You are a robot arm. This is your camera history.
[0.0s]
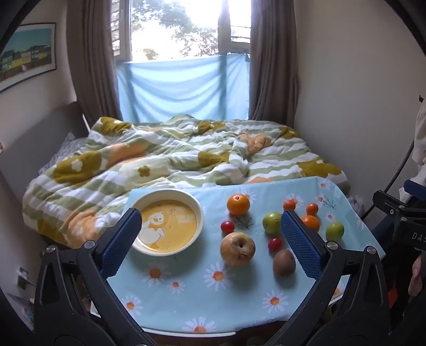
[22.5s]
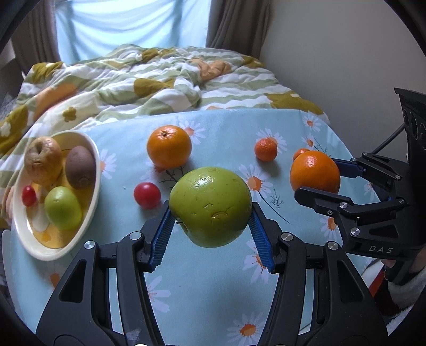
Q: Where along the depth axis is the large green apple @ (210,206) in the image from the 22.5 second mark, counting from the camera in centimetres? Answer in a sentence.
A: That's 8.5 cm.
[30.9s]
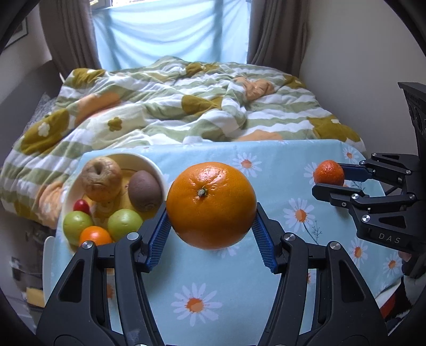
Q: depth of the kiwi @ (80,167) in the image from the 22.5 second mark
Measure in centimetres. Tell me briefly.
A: 15.6 cm, roughly.
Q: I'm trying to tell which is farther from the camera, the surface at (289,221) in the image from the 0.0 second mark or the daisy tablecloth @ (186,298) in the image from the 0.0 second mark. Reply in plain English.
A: The daisy tablecloth @ (186,298) in the image from the 0.0 second mark.
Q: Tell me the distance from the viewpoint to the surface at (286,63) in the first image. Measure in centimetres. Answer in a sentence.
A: I'd estimate 119.3 cm.
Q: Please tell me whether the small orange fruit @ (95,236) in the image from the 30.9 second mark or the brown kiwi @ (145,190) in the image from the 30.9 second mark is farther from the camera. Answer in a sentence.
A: I'd go with the brown kiwi.
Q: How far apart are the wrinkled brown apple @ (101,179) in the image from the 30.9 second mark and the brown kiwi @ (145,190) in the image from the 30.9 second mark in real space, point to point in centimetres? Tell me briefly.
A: Straight line: 6.7 cm.
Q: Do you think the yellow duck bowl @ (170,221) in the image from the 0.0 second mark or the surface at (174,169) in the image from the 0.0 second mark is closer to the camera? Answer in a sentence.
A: The yellow duck bowl @ (170,221) in the image from the 0.0 second mark is closer to the camera.
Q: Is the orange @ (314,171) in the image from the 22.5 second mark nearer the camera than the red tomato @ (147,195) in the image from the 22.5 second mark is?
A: yes
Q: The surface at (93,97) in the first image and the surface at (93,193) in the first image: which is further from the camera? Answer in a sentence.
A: I'd go with the surface at (93,97) in the first image.
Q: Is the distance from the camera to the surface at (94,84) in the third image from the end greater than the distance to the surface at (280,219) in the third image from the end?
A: yes
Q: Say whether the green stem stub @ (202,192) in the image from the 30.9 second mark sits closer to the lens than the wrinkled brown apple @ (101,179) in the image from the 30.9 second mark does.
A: yes
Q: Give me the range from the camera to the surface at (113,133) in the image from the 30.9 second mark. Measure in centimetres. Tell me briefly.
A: About 58.0 cm from the camera.
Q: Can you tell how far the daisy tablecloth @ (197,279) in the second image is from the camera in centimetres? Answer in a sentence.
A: It's 14.7 cm away.
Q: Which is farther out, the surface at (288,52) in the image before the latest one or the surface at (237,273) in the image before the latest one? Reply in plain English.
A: Farther: the surface at (288,52) in the image before the latest one
